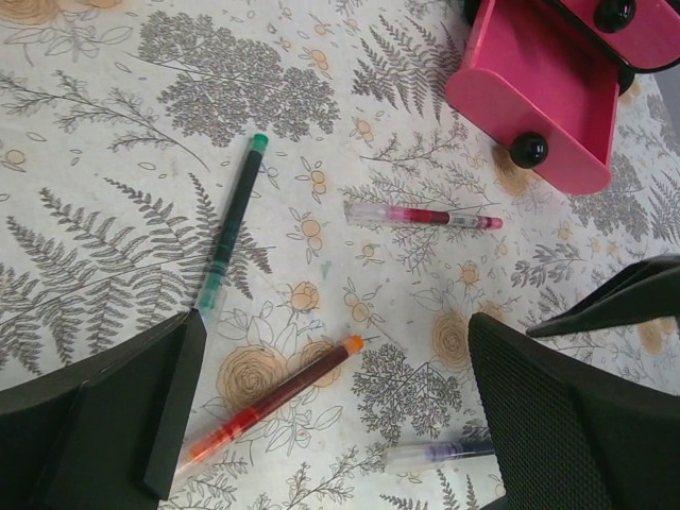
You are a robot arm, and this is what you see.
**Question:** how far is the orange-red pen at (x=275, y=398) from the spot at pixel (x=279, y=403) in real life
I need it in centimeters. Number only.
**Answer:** 0.4

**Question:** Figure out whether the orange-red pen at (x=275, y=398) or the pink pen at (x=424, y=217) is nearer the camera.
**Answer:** orange-red pen

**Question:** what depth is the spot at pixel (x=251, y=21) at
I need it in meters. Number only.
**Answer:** 0.306

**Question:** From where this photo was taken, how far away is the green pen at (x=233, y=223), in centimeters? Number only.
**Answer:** 25.1

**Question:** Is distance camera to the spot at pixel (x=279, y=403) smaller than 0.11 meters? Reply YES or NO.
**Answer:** NO.

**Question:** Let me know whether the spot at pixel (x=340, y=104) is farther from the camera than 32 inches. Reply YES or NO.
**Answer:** NO.

